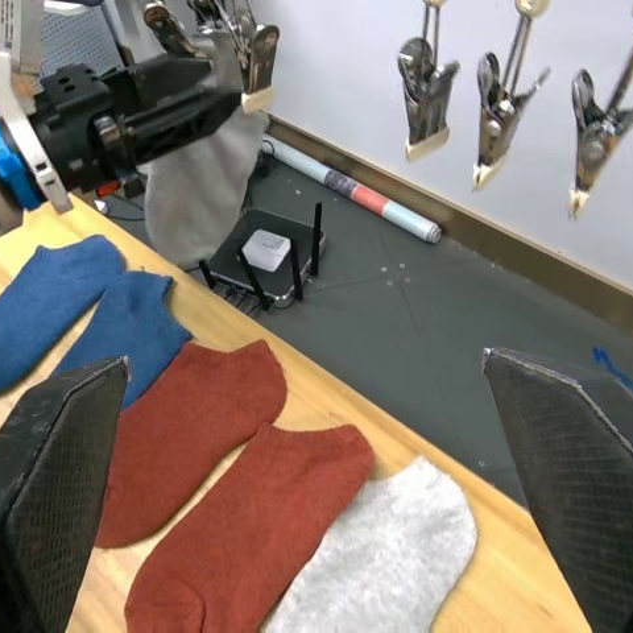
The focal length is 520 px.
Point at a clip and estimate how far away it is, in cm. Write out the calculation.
Location: (427, 82)
Endpoints: (403, 82), (454, 77)
Size in the image = √((454 - 403)² + (82 - 77)²) = 51 px
Real size ≈ 2.1 cm
Depth = focal length × real size / size in the image = 520 × 2.1 / 51 = 21.4 cm
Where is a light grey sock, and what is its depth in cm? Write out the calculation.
Location: (387, 563)
Endpoints: (327, 533), (438, 609)
Size in the image = √((438 - 327)² + (609 - 533)²) = 135 px
Real size ≈ 7.4 cm
Depth = focal length × real size / size in the image = 520 × 7.4 / 135 = 28.5 cm
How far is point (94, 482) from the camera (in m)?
0.084
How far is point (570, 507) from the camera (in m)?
0.075
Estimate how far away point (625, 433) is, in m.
0.065
